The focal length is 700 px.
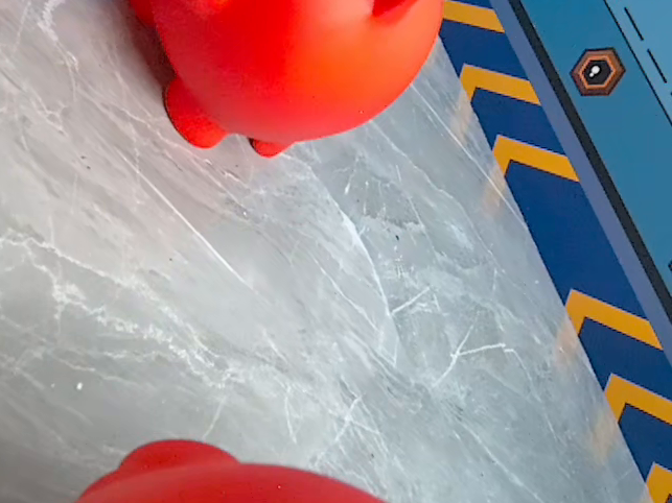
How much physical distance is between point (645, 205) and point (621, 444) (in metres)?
0.218

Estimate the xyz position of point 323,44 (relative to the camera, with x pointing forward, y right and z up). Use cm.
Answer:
(21.7, -0.6, 6.0)

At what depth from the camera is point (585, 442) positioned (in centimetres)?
53.8

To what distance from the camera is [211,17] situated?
0.217 meters

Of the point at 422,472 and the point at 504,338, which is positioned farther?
the point at 504,338

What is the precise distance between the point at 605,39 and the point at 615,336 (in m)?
0.271

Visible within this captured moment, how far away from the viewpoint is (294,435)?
23.7cm

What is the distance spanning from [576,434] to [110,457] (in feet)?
1.397

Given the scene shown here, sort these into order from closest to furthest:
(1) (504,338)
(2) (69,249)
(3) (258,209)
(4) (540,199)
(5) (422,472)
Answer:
(2) (69,249), (3) (258,209), (5) (422,472), (1) (504,338), (4) (540,199)

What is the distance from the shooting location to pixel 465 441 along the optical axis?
360 mm

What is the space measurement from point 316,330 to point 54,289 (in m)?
0.125

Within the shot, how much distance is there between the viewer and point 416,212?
43.0cm

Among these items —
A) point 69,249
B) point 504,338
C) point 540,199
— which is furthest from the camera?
point 540,199

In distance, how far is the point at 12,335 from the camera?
15.6 centimetres

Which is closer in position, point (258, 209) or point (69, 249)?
point (69, 249)

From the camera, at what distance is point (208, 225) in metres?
0.242

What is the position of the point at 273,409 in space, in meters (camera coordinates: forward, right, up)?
(0.233, -0.023, -0.049)

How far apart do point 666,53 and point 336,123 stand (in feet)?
1.862

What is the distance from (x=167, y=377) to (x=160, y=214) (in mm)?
52

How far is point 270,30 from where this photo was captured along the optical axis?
8.43 inches

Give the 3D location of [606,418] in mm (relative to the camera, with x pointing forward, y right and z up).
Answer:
(619, 215, -129)

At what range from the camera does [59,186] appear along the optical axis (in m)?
0.187
